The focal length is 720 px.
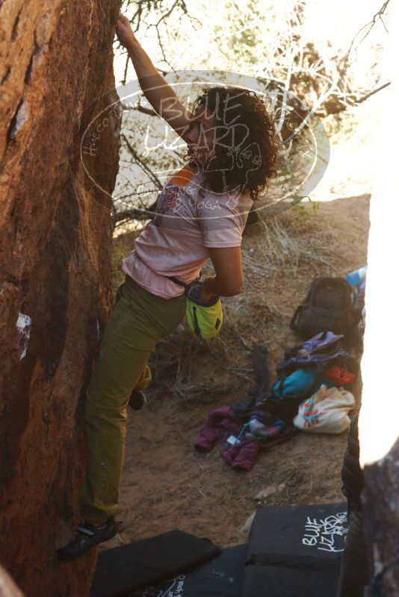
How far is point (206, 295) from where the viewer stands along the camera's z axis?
2797 mm

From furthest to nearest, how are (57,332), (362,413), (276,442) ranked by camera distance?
(276,442) → (57,332) → (362,413)

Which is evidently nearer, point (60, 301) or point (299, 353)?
point (60, 301)

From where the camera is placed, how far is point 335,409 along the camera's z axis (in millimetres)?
4469

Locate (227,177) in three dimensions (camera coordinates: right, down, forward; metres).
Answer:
(0.10, -0.43, 2.53)

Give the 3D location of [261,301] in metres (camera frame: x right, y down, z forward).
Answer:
(0.51, 0.03, 5.90)

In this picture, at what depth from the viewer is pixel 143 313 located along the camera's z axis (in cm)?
281

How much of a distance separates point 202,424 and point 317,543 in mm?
2010

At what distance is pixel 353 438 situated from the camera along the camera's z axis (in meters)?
2.37

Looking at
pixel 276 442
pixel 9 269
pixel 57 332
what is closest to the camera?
pixel 9 269

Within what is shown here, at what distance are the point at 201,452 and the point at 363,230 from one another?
9.78 feet

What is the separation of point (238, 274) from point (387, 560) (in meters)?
1.48

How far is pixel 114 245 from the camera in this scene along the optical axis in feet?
20.5

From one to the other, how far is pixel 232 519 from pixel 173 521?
0.37m

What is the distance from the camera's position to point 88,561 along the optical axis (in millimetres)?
3217

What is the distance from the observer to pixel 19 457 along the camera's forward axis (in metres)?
2.58

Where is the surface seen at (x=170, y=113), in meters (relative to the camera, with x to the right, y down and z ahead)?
(-0.11, -0.73, 2.82)

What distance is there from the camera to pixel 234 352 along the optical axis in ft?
18.1

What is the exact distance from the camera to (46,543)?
2848 mm

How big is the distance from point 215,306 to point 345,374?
6.75ft

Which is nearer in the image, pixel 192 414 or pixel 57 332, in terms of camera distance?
pixel 57 332

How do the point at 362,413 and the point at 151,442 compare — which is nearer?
the point at 362,413

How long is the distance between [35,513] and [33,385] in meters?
0.50
